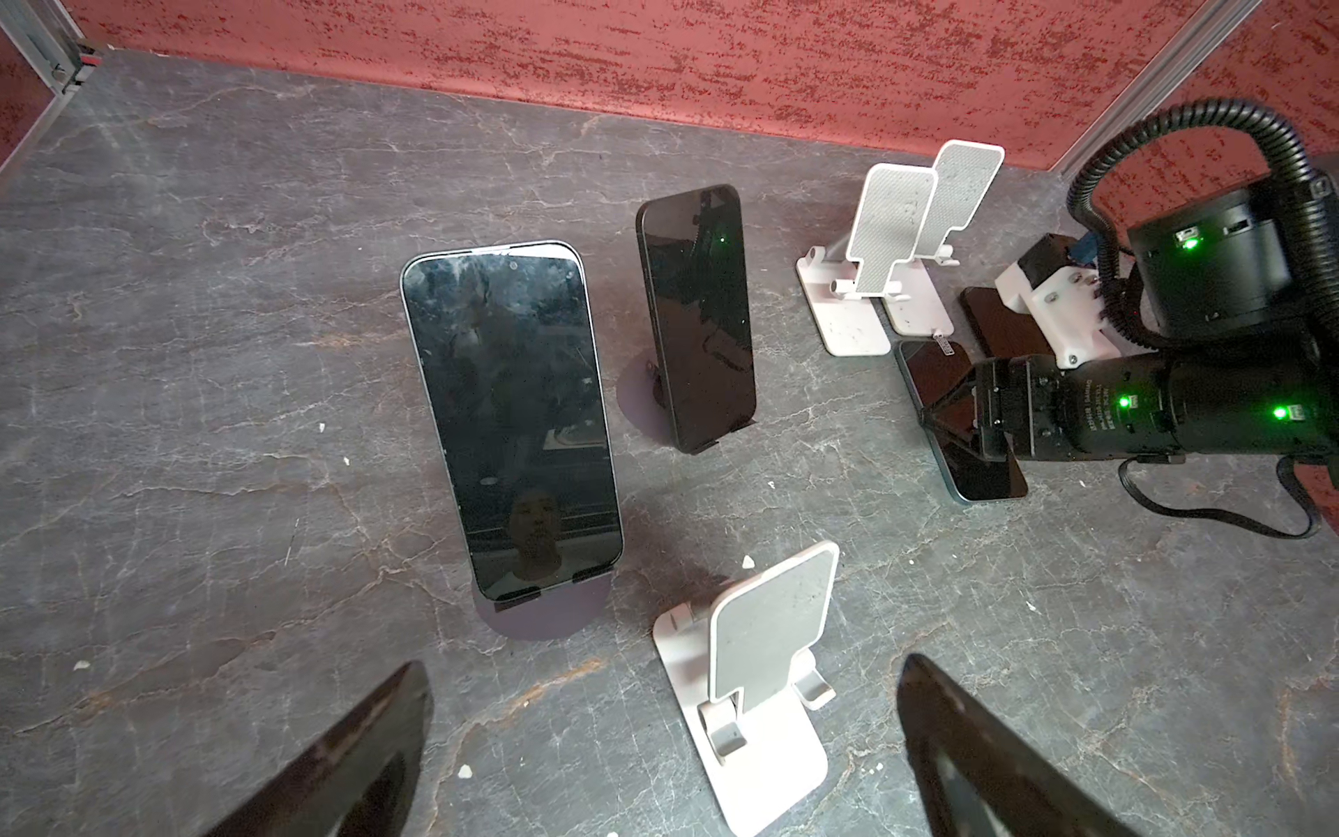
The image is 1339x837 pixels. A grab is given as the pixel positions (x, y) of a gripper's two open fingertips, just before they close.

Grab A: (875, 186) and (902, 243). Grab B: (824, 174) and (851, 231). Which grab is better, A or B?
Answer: A

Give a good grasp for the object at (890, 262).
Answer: [[843, 207], [932, 220]]

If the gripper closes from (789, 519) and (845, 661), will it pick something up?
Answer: Yes

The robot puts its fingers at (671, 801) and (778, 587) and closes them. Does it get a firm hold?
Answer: No

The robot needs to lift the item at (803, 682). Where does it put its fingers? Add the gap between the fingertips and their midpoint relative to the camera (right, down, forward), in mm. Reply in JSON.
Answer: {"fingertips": [[734, 531], [819, 736]], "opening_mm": 83, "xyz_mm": [48, 86, 207]}

